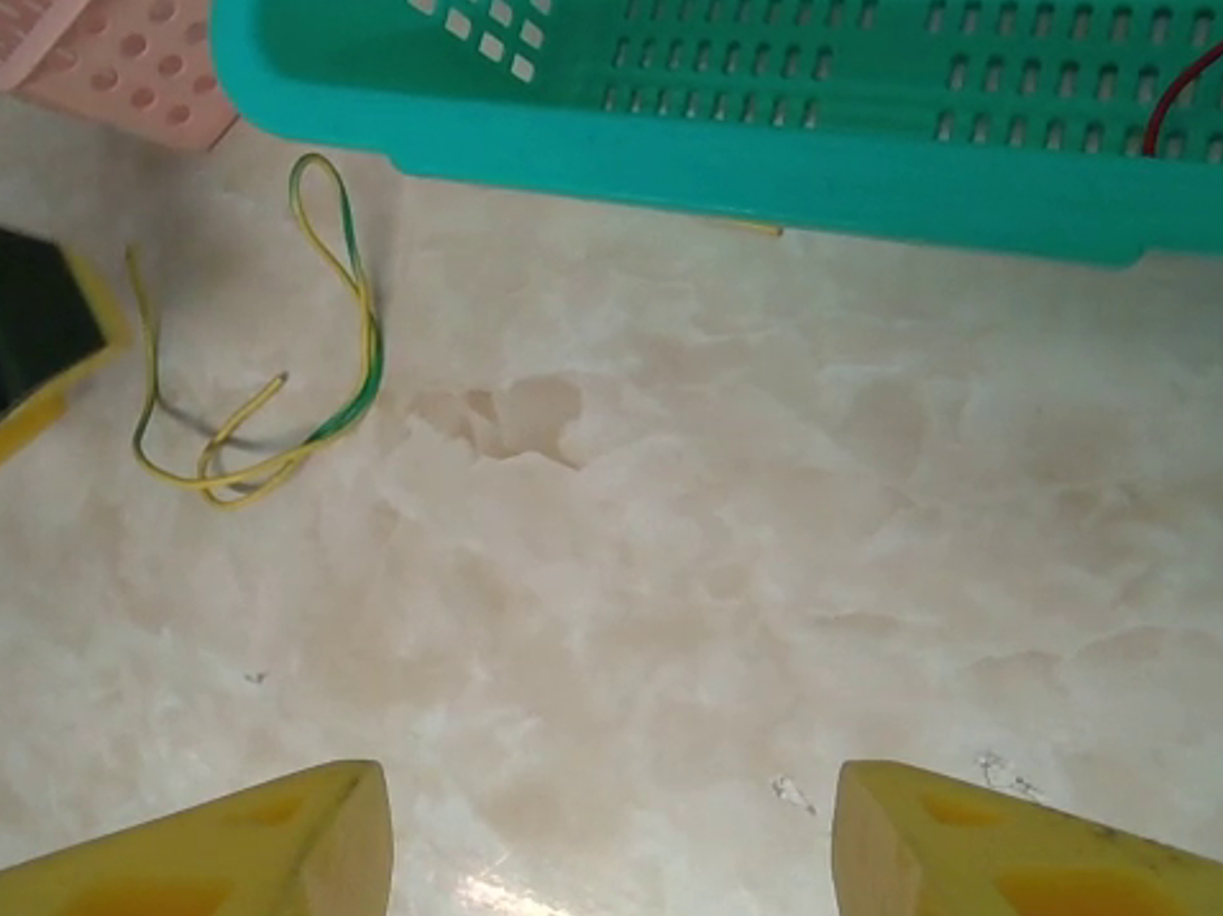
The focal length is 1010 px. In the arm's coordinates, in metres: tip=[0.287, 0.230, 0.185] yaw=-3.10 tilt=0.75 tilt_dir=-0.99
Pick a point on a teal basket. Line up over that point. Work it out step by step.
Teal basket: at (812, 193)
Where the gripper would land: (908, 681)
Gap right in the picture ≈ 0.006 m, ignoring height (the point only appears left of the landing spot because of the viewpoint)
Gap up in the picture ≈ 0.086 m
Picture right, in the arm's axes = (cos(yaw), sin(yaw)) = (cos(-3.10), sin(-3.10)) = (-0.999, -0.042)
Picture up, in the arm's axes = (-sin(yaw), cos(yaw)) = (0.042, -0.999)
Move = gap right * picture right + gap up * picture up = 0.006 * (-0.999, -0.042) + 0.086 * (0.042, -0.999) = (-0.002, -0.086) m
Goal = tip + move = (0.287, 0.230) + (-0.002, -0.086) = (0.285, 0.144) m
Length of the move = sqrt((-0.002)^2 + (-0.086)^2) = 0.086 m
Lined up before the move (within 0.02 m)? 0.086 >= 0.02, so no
